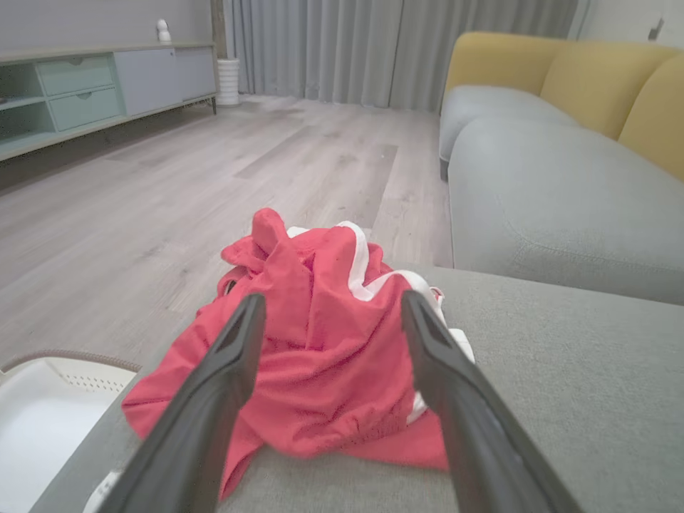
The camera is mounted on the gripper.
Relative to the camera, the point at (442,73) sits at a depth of 11.1 ft.
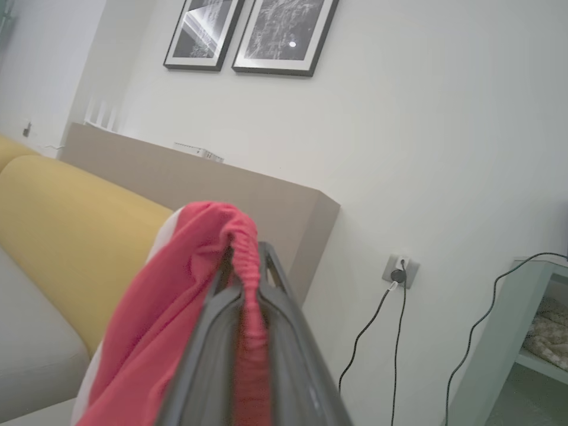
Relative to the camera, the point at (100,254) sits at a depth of 2.4 ft.
